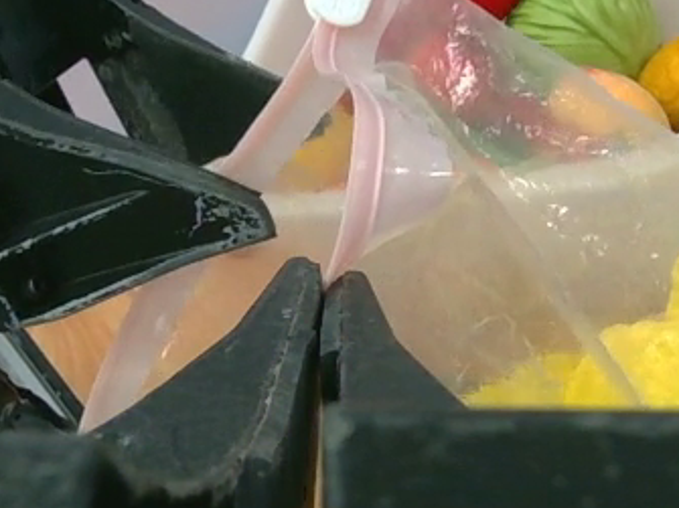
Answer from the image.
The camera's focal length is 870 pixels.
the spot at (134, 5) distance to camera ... 0.30 m
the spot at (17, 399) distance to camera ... 0.55 m
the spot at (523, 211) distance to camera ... 0.19 m
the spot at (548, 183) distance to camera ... 0.19 m
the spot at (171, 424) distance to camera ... 0.08 m
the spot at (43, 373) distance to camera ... 0.70 m
